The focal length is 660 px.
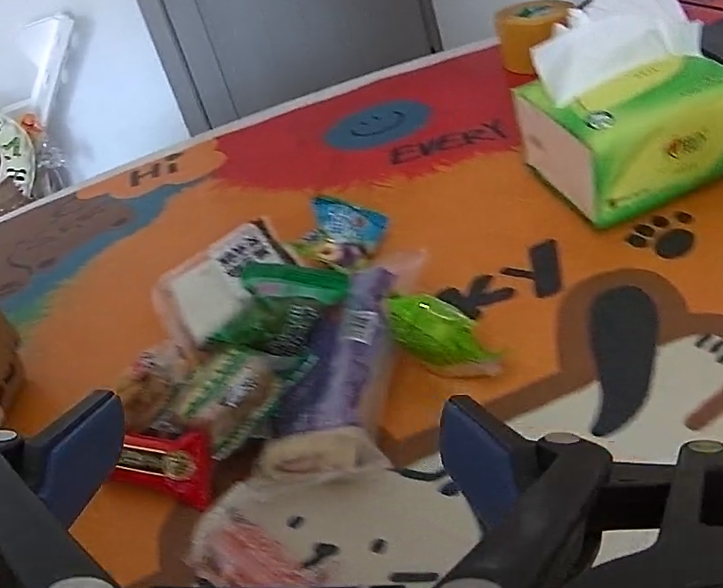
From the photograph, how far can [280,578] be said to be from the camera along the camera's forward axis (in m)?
0.238

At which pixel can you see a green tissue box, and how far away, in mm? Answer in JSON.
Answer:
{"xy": [641, 139], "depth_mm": 331}

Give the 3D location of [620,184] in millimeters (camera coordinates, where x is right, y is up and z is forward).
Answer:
(144, 57, 344)

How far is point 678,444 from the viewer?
0.797ft

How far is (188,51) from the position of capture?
1863 millimetres

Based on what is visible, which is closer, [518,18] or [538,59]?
[538,59]

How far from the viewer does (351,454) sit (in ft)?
0.864

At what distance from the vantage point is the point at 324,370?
28.8 cm

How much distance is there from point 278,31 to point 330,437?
1.869 meters

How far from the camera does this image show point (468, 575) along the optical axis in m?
0.065

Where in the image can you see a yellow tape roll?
(530,33)

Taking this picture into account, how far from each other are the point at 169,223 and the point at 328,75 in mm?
1652

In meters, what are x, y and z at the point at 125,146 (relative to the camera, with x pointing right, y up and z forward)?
(-0.737, 0.463, 1.965)

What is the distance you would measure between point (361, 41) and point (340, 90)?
1.466m

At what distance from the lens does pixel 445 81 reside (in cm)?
59.9

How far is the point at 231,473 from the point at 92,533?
2.83 inches

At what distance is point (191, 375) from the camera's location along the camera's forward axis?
12.38 inches

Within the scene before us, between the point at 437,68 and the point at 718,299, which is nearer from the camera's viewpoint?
the point at 718,299

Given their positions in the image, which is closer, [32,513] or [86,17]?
[32,513]
